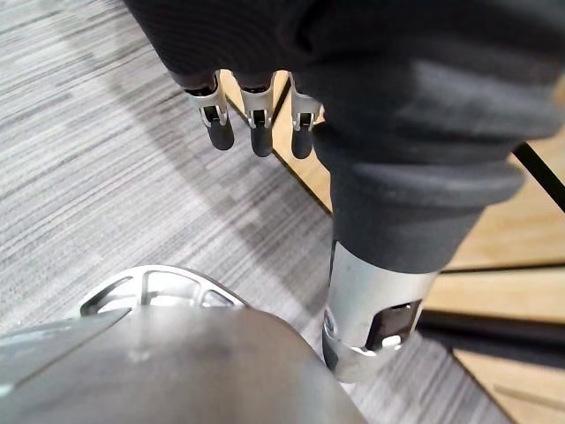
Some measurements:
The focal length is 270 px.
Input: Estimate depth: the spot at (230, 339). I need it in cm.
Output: 13.7 centimeters
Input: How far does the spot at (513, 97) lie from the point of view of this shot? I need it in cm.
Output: 5.0 centimeters
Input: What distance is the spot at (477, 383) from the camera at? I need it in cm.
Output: 65.3 centimeters
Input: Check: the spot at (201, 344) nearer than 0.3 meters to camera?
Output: yes
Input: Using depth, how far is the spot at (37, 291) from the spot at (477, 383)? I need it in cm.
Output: 96.6 centimeters
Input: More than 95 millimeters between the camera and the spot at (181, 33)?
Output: no
